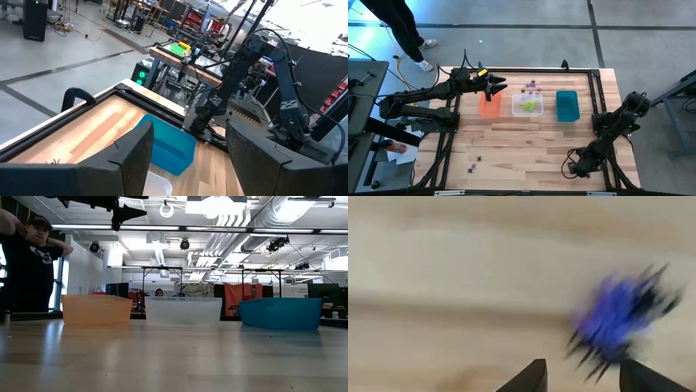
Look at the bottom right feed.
Prompt: What depth would a depth sensor at the camera report for the purple spider trinket located at (619,319)?
Response: around 0.130 m

Prompt: State whether the purple spider trinket located at (619,319) appears left or right of the gripper.
Response: right

